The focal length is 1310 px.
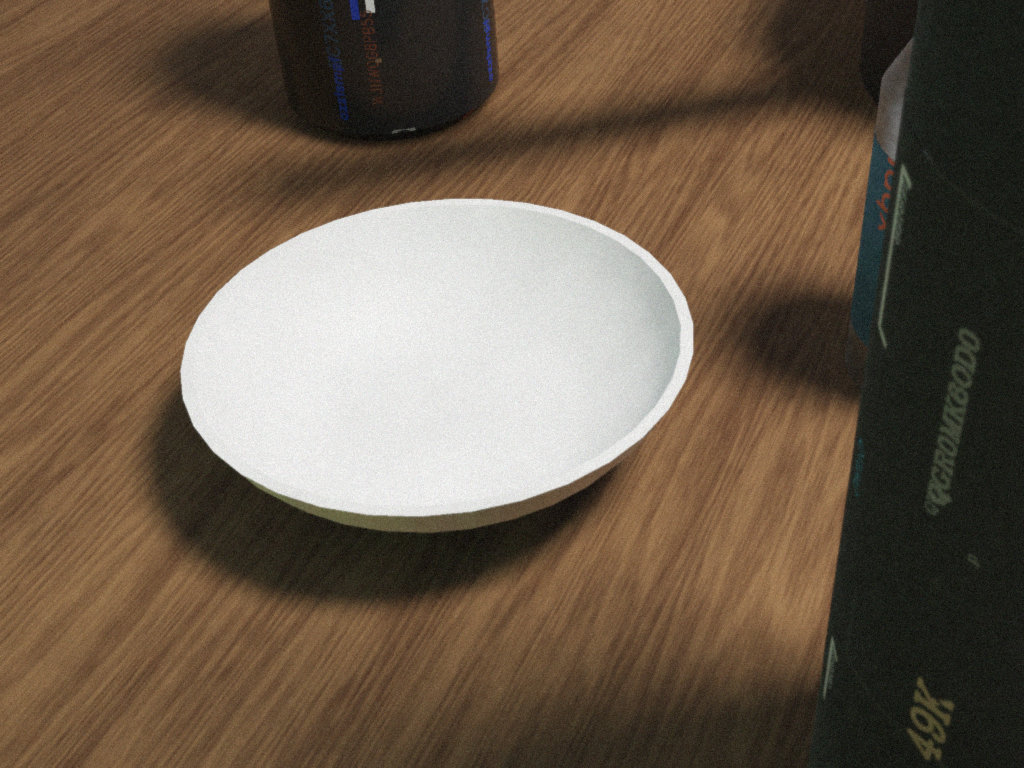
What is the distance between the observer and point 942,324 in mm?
154

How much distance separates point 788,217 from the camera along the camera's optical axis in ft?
1.36

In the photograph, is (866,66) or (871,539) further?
(866,66)

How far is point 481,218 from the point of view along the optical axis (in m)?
0.37

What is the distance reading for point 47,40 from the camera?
55.1cm

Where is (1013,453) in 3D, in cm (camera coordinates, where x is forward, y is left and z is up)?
(15.2, -5.8, -0.8)

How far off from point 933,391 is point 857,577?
0.149 ft

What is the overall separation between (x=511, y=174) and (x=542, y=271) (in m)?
0.09

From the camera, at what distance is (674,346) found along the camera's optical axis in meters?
0.32

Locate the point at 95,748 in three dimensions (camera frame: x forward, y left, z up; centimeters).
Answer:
(27.4, 8.7, -7.6)

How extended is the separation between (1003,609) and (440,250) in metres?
0.23

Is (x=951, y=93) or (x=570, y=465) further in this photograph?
(x=570, y=465)

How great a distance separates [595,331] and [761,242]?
7.9cm

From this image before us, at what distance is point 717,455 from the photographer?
1.088 feet

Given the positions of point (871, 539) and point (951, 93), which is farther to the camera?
point (871, 539)

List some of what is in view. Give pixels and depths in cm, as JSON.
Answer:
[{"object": "bowl", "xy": [438, 363], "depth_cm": 36.1}]

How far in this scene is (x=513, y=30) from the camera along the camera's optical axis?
20.92 inches

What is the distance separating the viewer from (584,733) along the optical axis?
0.27 m
